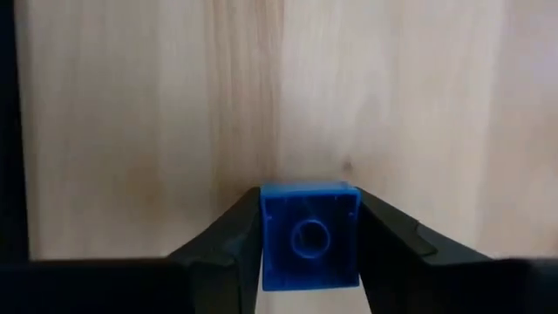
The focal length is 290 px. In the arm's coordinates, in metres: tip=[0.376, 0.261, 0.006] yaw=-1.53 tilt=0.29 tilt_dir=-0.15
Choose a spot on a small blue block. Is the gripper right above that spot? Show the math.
Small blue block: at (310, 235)
Where the gripper would land: (304, 205)
Error right in the picture ~ -0.001 m
Error up in the picture ~ -0.004 m
Picture right, in the arm's axes = (cos(yaw), sin(yaw)) = (cos(-1.53), sin(-1.53)) = (0.041, -0.999)
Picture up, in the arm's axes = (-sin(yaw), cos(yaw)) = (0.999, 0.041)
Move = error right * picture right + error up * picture up = -0.001 * (0.041, -0.999) + (-0.004) * (0.999, 0.041) = (-0.004, 0.001) m
Target = tip + move = (0.376, 0.261) + (-0.004, 0.001) = (0.372, 0.262) m
Distance to move = sqrt((-0.004)**2 + 0.001**2) = 0.004 m
Lined up (within 0.02 m)? 0.004 < 0.02, so yes
